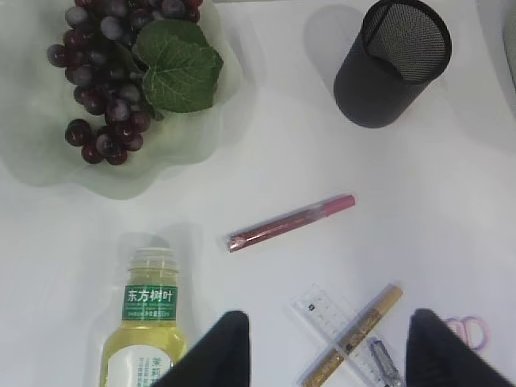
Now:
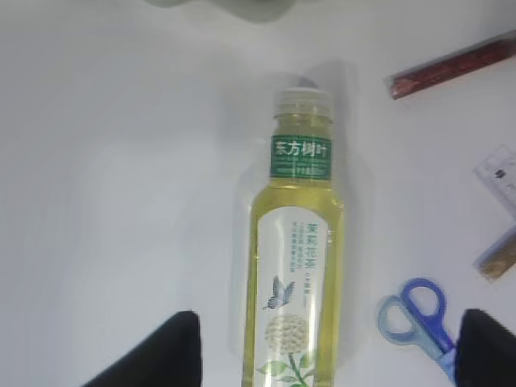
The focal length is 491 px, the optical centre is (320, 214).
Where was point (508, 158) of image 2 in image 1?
[318, 295]
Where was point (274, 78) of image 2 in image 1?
[130, 236]
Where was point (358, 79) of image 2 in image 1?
[201, 236]
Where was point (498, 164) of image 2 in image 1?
[310, 299]
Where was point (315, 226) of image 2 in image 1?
[159, 360]
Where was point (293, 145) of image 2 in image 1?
[143, 293]
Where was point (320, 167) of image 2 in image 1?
[166, 310]
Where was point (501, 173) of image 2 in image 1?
[312, 307]
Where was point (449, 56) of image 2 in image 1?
[271, 220]
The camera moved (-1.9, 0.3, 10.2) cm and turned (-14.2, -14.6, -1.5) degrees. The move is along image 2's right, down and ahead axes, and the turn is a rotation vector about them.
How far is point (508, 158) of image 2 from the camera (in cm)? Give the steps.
Same point in image 1: (318, 295)
Lens distortion: small
With the camera's turn undone = (318, 295) rotated by (14.2, 14.6, 1.5) degrees = (445, 174)
Disparity in x = 445 - 508 = -63 px
Pixels from centre = 445 - 320 = 125 px
Depth = (focal length * move right - pixels from centre * move ahead) / disparity = (491 * (-1.9) - 125 * 10.2) / (-63) = (-932.9 - 1275) / (-63) = -2207.9 / (-63) = 35.0 cm
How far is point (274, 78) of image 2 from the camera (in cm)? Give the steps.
Same point in image 1: (130, 236)
Lens distortion: small
With the camera's turn undone = (130, 236) rotated by (14.2, 14.6, 1.5) degrees = (263, 112)
Disparity in y = 112 - 78 = 34 px
Pixels from centre = 112 - 214 = -102 px
Depth = (focal length * move down - pixels from centre * move ahead) / disparity = (491 * 0.3 - (-102) * 10.2) / 34 = (147.3 - (-1040.4)) / 34 = 1187.7 / 34 = 34.9 cm
